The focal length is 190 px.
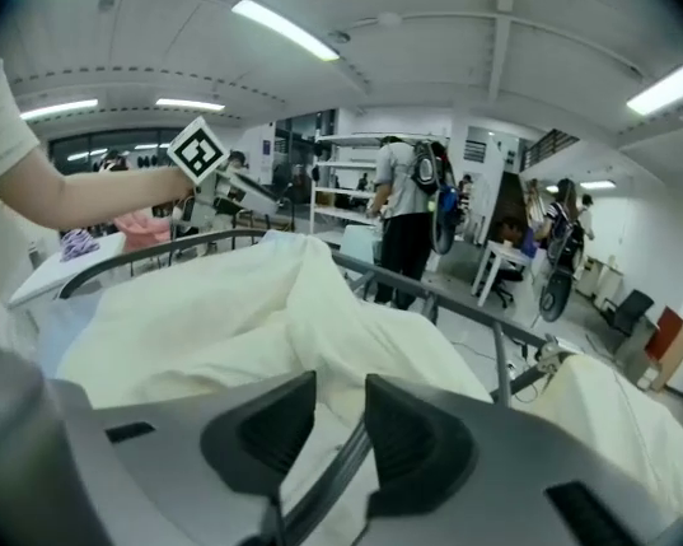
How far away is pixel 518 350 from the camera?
130.1 cm

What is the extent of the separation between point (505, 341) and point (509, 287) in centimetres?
142.1

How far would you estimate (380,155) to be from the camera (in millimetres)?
1267

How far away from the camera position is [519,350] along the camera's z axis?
51.06 inches

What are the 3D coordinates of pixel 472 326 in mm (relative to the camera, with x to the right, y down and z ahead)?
(1278, 516, 1610)

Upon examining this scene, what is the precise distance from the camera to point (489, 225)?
3.715 m

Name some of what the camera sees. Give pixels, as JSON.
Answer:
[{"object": "thin grey rail", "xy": [335, 479]}]

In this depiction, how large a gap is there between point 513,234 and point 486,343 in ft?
4.161

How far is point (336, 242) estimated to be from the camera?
3.237 meters

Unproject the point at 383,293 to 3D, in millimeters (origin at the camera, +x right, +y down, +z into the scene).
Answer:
(382, 185, 1708)

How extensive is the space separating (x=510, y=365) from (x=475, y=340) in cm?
37.7

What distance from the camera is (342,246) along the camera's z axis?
6.871 feet

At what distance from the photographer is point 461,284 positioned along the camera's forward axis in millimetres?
2510

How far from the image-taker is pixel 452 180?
1.174 meters

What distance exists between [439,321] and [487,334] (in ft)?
1.686

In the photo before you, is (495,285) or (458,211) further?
(495,285)
